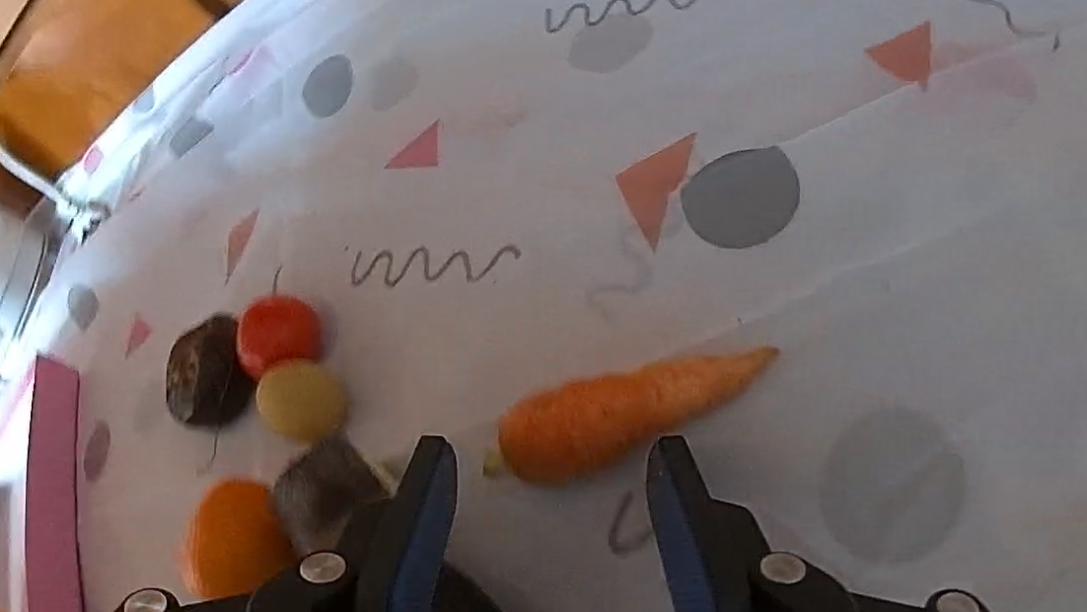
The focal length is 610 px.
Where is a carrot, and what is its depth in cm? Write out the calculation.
Location: (571, 431)
Endpoints: (499, 456), (771, 362)
Size in the image = sqrt((771 - 499)^2 + (456 - 362)^2) = 288 px
Real size ≈ 6.2 cm
Distance = focal length * real size / size in the image = 610 * 6.2 / 288 = 13.1 cm
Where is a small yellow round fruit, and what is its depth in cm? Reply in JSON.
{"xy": [303, 405], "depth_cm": 16.1}
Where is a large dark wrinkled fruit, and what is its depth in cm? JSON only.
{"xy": [209, 387], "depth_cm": 18.4}
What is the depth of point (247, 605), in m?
0.073
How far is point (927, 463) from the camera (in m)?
0.100
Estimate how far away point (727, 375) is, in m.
0.125
